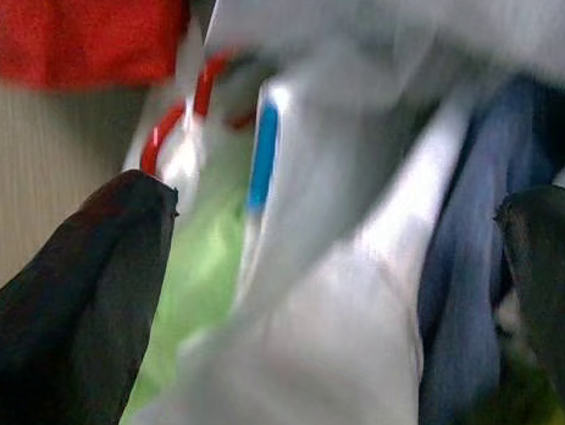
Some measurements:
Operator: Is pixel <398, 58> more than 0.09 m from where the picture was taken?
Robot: yes
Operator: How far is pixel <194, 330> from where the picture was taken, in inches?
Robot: 9.2 in
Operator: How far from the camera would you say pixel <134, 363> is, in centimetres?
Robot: 8.3 cm
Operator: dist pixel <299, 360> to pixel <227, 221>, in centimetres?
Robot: 9.6 cm
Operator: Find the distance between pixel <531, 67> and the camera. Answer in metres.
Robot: 0.124 m
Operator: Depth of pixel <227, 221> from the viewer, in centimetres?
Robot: 22.9 cm
